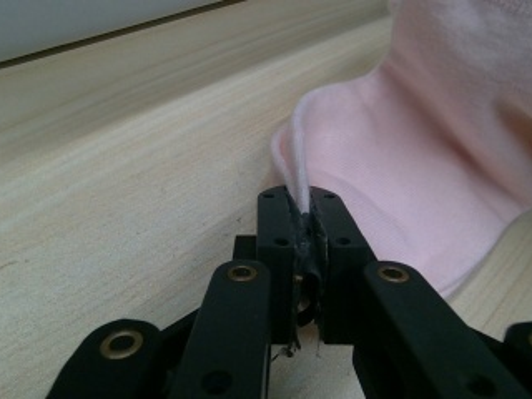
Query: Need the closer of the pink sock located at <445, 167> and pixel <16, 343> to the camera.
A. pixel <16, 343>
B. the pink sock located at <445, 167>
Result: A. pixel <16, 343>
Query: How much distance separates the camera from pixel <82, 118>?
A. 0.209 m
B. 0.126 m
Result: B. 0.126 m
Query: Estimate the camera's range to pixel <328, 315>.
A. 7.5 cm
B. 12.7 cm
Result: A. 7.5 cm
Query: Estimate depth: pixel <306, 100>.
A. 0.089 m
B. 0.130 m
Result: B. 0.130 m
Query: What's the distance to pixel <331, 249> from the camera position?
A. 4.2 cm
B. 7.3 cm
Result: B. 7.3 cm
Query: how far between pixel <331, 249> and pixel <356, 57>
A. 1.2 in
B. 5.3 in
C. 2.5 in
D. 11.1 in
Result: B. 5.3 in
